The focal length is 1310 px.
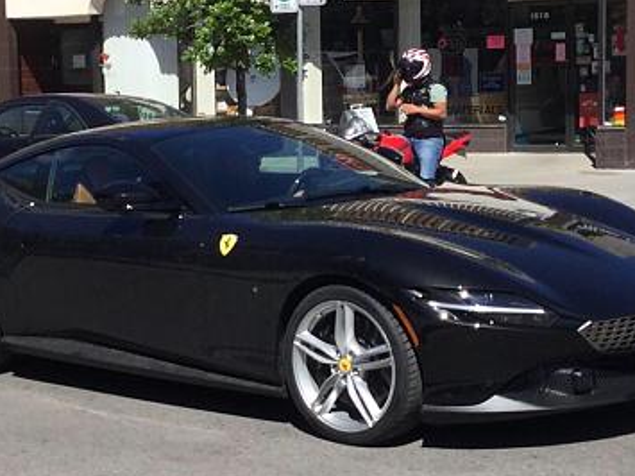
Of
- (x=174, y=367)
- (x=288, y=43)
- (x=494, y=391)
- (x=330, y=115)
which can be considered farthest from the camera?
(x=330, y=115)

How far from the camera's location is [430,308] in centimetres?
541

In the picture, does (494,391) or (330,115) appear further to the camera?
(330,115)

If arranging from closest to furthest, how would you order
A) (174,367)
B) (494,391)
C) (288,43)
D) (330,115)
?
(494,391) < (174,367) < (288,43) < (330,115)

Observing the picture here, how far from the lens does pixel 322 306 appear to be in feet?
18.9

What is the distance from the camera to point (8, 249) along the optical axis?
706cm

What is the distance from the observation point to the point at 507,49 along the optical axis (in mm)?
21098

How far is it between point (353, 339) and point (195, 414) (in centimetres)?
117

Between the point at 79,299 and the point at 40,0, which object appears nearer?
the point at 79,299

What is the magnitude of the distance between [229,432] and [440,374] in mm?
1223

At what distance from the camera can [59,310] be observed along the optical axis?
6833mm

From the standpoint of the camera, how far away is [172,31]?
1687 cm

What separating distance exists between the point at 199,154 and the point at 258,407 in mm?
1300

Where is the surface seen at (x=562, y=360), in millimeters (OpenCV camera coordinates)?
(991, 496, 5318)

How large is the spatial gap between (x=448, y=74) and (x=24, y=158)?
596 inches

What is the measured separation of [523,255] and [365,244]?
67cm

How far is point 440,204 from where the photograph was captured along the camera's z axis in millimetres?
6339

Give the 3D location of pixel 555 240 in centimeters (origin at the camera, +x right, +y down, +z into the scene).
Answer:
(106, 1, 588)

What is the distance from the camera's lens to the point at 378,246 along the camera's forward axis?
5.63m

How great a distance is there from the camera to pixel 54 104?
44.2 feet

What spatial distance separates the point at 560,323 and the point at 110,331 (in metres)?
2.42

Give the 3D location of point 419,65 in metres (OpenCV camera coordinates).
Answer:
(0.93, -1.57, 12.01)

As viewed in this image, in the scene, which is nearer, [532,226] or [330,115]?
[532,226]
